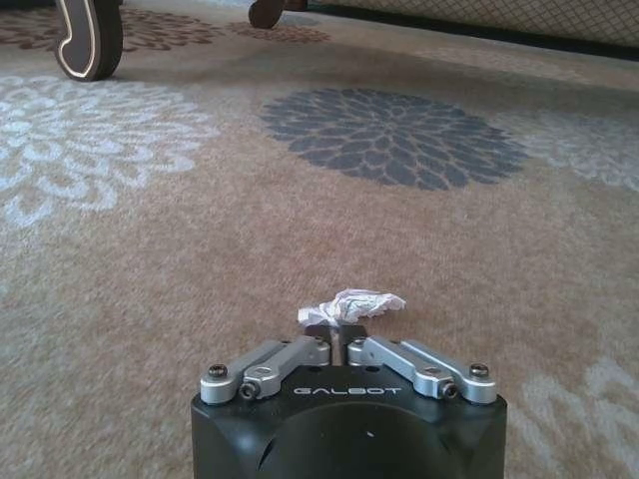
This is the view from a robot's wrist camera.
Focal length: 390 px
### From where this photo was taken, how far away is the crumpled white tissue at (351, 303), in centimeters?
25.2 cm

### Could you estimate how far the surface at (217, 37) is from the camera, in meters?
0.971 m

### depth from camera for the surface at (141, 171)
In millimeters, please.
399 mm

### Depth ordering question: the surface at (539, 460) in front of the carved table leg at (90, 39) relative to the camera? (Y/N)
Y

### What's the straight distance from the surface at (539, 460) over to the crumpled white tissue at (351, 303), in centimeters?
12.9 cm

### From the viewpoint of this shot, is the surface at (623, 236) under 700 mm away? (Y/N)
Y

